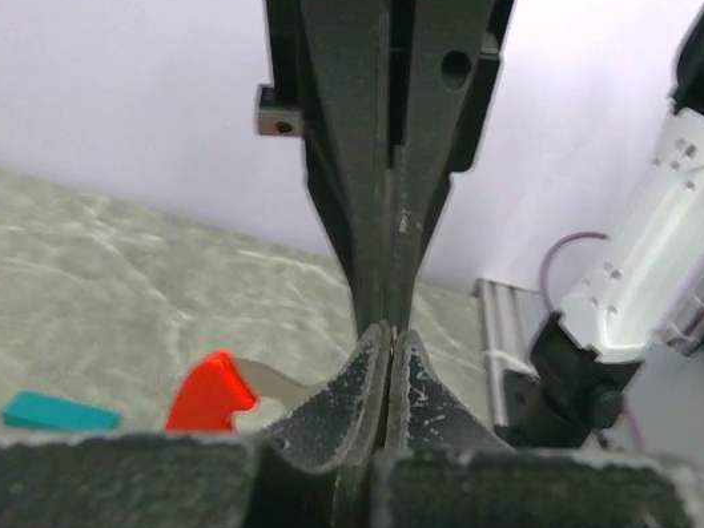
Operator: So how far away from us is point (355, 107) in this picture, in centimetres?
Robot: 14.3
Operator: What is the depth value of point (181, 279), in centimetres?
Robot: 64.4
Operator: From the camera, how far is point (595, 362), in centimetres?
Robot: 43.5
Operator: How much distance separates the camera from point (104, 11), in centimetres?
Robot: 67.3
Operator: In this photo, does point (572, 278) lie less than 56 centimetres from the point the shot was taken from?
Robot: no
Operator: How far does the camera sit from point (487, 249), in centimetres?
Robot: 76.8
